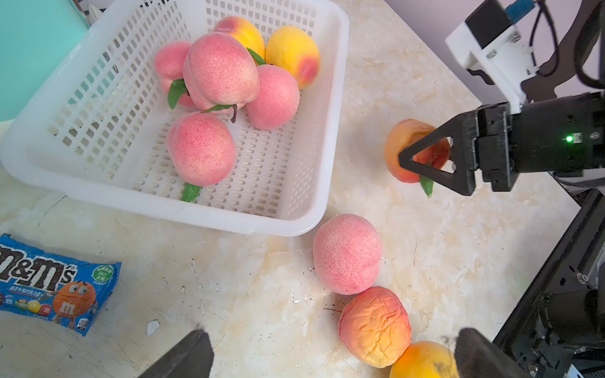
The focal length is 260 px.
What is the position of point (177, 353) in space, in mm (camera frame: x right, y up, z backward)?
(-37, -46, -82)

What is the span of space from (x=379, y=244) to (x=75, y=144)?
309mm

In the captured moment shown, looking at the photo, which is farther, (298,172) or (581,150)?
(298,172)

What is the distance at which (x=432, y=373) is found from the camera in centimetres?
23.0

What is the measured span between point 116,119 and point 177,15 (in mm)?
176

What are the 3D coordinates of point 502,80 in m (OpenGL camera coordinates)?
(0.169, 0.086, -0.208)

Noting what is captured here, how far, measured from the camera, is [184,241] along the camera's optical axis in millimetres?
317

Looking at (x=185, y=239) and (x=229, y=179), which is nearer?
(x=185, y=239)

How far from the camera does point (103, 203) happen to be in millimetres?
220

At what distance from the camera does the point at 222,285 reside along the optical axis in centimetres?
30.3

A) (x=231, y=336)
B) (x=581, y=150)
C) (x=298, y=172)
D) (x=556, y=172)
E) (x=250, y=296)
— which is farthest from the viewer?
(x=298, y=172)

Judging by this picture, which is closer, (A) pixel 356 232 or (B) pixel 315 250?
(A) pixel 356 232

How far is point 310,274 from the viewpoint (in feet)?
1.06

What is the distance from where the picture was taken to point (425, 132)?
271 millimetres

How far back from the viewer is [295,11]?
40.9 centimetres

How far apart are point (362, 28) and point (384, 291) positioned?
0.52 meters

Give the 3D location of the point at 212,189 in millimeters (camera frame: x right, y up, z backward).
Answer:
(-110, -1, -346)

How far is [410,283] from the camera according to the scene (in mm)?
339

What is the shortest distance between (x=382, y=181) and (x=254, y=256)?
21.8 cm

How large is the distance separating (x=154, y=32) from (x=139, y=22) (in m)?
0.03

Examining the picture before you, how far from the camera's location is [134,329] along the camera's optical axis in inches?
10.79

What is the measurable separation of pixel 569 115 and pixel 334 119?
0.21 metres

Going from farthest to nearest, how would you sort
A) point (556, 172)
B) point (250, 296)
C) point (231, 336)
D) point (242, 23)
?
1. point (242, 23)
2. point (250, 296)
3. point (231, 336)
4. point (556, 172)
